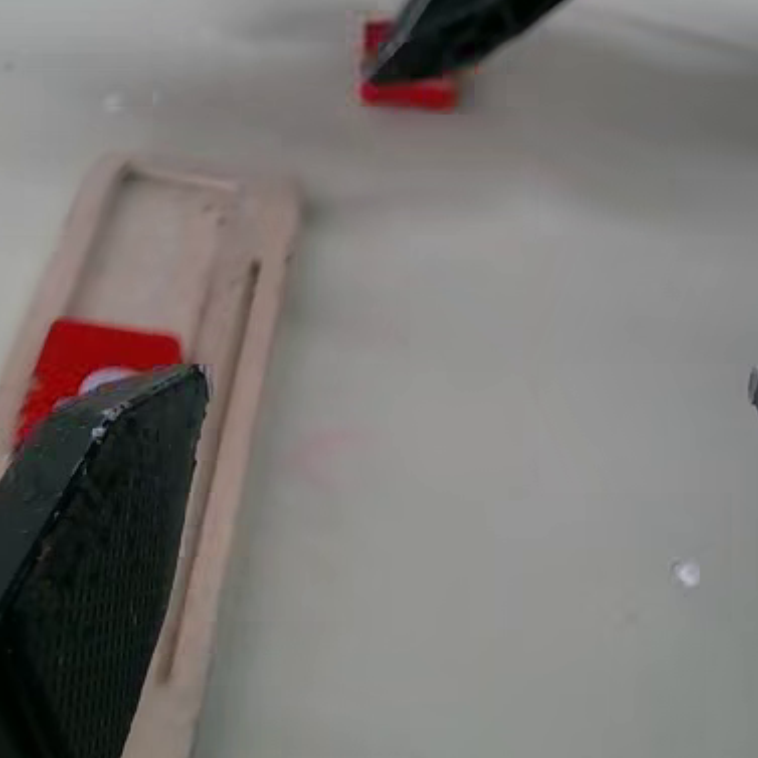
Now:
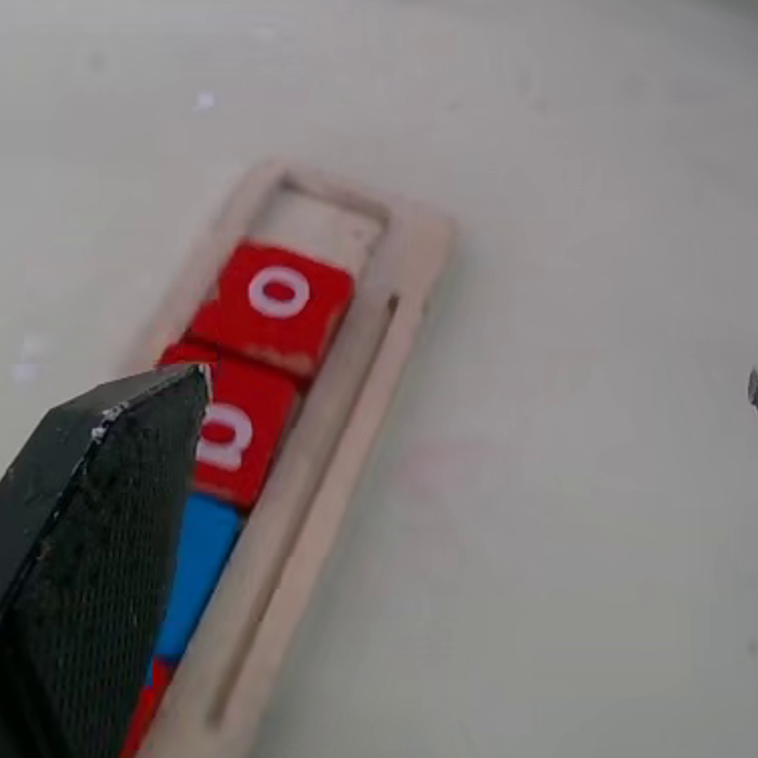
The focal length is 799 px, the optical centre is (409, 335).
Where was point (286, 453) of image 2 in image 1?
hidden
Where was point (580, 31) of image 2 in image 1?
hidden
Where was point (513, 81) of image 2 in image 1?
hidden
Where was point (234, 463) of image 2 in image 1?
hidden
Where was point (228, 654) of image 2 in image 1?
hidden
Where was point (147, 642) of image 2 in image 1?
on the gripper
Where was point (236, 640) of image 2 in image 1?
hidden
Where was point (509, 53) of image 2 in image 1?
hidden
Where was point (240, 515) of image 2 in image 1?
hidden
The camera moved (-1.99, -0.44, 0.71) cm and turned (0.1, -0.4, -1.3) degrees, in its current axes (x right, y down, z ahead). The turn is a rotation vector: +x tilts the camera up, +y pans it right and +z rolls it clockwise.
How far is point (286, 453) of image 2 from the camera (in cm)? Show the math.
Same point in image 1: hidden, so can't triangulate
Estimated depth ≈ 17.9 cm
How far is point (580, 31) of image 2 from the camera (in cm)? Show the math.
Same point in image 1: hidden, so can't triangulate
Estimated depth ≈ 28.2 cm
